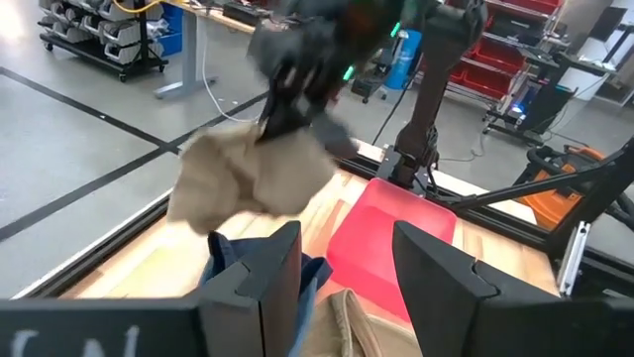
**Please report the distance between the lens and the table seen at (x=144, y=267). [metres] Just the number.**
0.47

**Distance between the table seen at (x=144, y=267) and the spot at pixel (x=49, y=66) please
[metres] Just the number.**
3.16

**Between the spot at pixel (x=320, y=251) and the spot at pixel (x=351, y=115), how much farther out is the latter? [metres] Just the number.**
2.77

